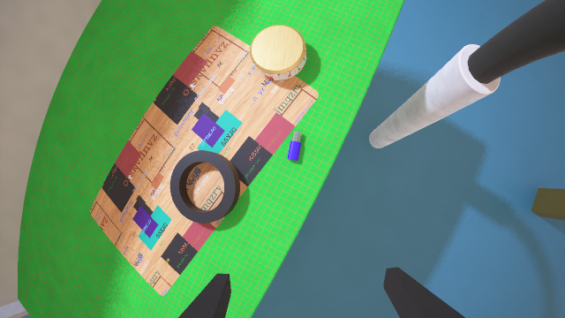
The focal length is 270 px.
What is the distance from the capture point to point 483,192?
3.586 ft

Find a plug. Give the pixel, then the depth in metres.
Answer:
[295, 147], 0.381 metres

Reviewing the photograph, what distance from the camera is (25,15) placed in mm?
313

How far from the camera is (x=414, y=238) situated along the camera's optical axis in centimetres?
113.5

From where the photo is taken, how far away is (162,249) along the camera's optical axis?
16.24 inches

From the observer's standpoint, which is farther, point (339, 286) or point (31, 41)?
point (339, 286)

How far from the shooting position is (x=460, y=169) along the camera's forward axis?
112.2cm

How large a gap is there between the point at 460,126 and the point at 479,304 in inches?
39.05

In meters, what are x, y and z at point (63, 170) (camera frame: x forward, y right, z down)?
(0.462, -0.496, 0.027)

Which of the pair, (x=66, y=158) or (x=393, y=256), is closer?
(x=66, y=158)

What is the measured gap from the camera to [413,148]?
1165 mm

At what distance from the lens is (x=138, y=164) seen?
42.9 centimetres

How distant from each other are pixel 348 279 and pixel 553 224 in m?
1.365

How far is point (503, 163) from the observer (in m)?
1.082

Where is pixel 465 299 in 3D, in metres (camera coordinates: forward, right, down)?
(1.061, 0.984, 0.752)

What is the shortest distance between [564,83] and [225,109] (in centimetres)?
211.7

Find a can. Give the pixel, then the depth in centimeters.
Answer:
(278, 52), 36.9 centimeters

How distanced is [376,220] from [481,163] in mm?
640

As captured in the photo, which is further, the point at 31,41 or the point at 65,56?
the point at 65,56
